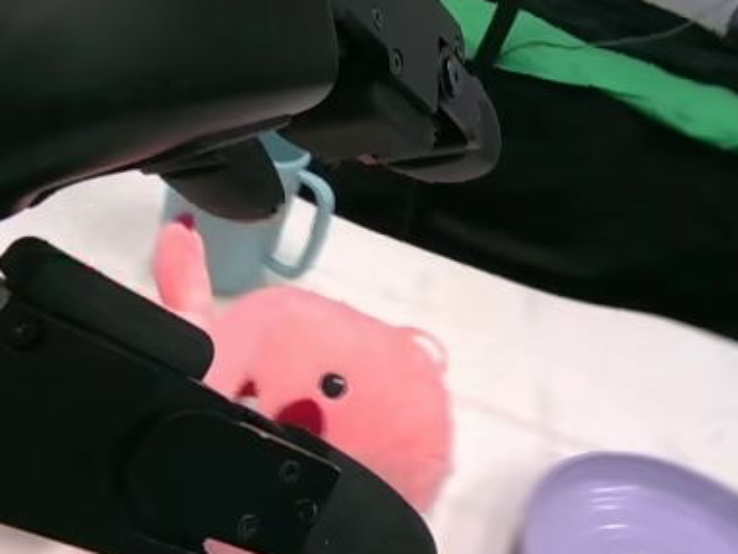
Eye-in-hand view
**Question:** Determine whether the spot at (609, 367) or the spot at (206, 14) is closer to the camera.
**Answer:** the spot at (206, 14)

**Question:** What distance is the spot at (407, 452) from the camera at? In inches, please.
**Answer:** 11.7 in

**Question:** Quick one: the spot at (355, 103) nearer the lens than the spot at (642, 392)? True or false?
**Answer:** true

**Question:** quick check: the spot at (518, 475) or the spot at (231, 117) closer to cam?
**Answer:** the spot at (231, 117)

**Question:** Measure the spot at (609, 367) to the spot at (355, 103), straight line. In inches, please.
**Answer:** 18.8 in

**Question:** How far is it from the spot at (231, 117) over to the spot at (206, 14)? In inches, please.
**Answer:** 0.4 in

